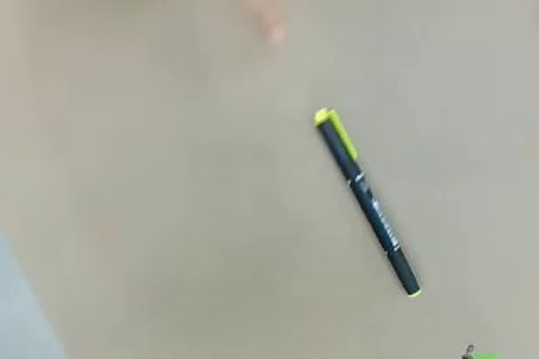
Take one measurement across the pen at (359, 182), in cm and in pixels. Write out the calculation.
Actual span ≈ 13.4 cm
Endpoints: (320, 109), (419, 293)
Apparent span = √((419 − 320)² + (293 − 109)²) = 209 px
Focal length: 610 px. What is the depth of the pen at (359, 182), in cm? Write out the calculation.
Depth = focal length × actual span / apparent span = 610 × 13.4 / 209 = 39.1 cm
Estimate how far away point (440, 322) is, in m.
0.389
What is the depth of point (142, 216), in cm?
40.1
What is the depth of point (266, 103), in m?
0.386
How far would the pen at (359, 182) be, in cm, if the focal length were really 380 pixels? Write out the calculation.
Depth = focal length × actual span / apparent span = 380 × 13.4 / 209 = 24.4 cm
